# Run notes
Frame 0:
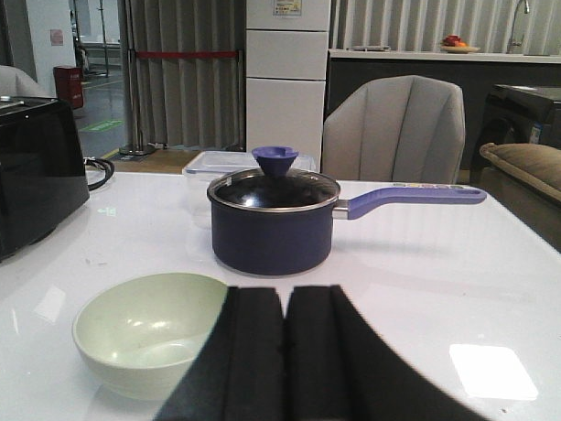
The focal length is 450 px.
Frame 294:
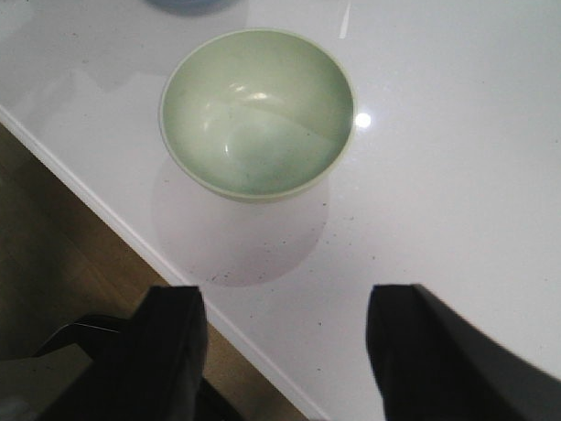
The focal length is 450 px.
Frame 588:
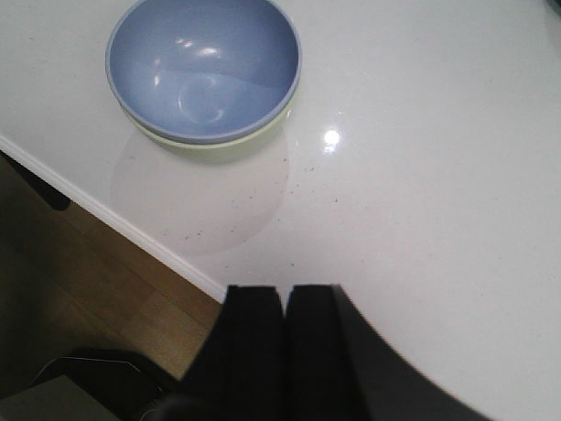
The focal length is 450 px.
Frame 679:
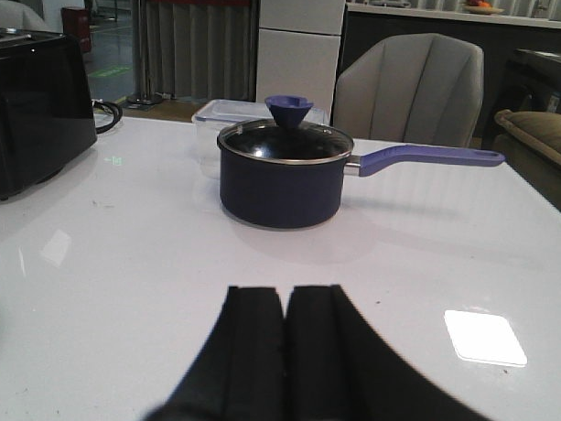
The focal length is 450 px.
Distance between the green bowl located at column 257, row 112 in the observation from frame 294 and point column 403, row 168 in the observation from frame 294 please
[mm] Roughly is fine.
124 millimetres
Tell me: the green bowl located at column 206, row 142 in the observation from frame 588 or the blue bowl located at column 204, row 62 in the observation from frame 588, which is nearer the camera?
the green bowl
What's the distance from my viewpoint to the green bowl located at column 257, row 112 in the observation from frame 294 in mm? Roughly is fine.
355 millimetres
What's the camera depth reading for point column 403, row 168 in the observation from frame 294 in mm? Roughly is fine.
360 millimetres
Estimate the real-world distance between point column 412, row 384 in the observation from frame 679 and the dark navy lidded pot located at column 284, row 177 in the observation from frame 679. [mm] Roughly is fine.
435 millimetres
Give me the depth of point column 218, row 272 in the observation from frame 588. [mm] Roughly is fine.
325 millimetres
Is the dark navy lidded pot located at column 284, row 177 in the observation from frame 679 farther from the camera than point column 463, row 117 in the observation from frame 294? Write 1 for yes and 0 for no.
1
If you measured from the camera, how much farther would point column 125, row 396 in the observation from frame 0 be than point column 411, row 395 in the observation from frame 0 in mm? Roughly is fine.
267 millimetres
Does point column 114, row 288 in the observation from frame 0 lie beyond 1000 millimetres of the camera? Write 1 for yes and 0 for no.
0
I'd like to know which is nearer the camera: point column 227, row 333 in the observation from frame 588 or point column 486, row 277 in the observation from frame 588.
point column 227, row 333 in the observation from frame 588
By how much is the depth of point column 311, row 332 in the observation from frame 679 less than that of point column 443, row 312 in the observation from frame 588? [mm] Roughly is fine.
217 millimetres
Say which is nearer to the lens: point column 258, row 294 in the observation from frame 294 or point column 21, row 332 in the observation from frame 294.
point column 258, row 294 in the observation from frame 294
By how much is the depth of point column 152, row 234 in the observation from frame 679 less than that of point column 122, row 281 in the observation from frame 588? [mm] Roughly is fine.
707 millimetres
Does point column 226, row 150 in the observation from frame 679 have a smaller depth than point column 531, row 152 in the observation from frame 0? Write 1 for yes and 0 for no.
1
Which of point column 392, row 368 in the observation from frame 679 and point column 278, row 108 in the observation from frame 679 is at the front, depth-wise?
point column 392, row 368 in the observation from frame 679
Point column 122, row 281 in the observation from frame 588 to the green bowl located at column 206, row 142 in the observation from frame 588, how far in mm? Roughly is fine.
1025 millimetres
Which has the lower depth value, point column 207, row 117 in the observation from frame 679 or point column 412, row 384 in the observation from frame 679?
point column 412, row 384 in the observation from frame 679
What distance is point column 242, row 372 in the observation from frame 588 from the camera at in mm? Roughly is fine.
80 millimetres
